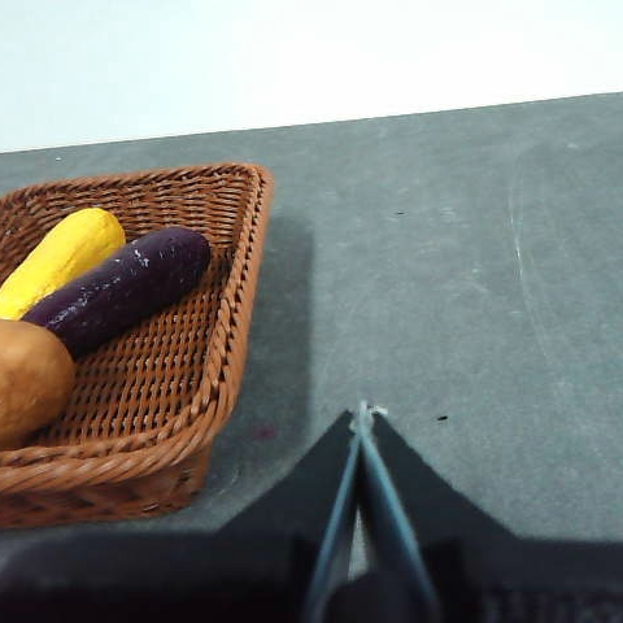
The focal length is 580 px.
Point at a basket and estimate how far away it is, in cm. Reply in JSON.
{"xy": [125, 454], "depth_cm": 20.3}
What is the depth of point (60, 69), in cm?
65.1
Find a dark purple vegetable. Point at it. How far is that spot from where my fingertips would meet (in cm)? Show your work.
Where the fingertips would meet: at (366, 422), depth ≈ 13.4 cm
Dark purple vegetable: at (162, 265), depth ≈ 35.4 cm
Forward = object depth - fingertip depth = 35.4 - 13.4 = 22.0 cm
Right of the fingertips ≈ -12.3 cm
Down from the fingertips ≈ -5.3 cm
Distance = sqrt(forward^2 + right^2 + down^2) = sqrt(22.0^2 + (-12.3)^2 + (-5.3)^2) = 25.8 cm
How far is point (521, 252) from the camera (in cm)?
41.8
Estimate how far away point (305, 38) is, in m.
0.650
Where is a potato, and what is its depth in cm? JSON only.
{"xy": [9, 370], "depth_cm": 25.1}
